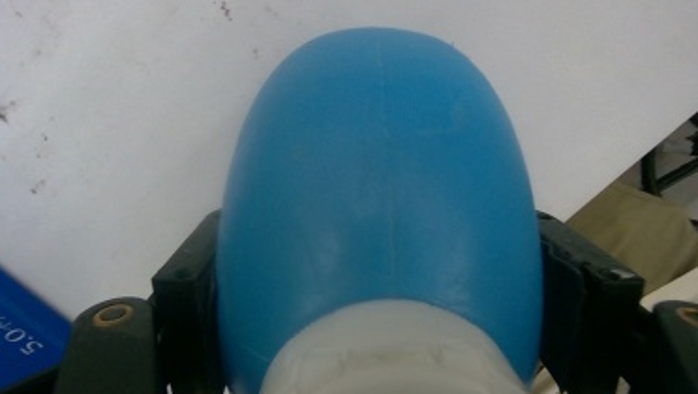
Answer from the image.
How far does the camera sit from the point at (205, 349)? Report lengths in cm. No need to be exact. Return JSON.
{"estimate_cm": 8}
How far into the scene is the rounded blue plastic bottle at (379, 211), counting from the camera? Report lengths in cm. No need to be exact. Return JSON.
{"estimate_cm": 7}
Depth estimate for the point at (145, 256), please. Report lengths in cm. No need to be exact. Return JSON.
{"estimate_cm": 23}
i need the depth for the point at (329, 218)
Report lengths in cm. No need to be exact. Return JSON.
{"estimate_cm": 7}
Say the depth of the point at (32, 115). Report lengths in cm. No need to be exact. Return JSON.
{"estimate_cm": 21}
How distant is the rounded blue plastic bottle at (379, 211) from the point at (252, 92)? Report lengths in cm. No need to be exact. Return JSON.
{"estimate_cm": 16}
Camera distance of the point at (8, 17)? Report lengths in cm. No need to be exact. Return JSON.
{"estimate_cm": 20}
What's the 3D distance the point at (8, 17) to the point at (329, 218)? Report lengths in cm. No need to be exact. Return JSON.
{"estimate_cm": 23}
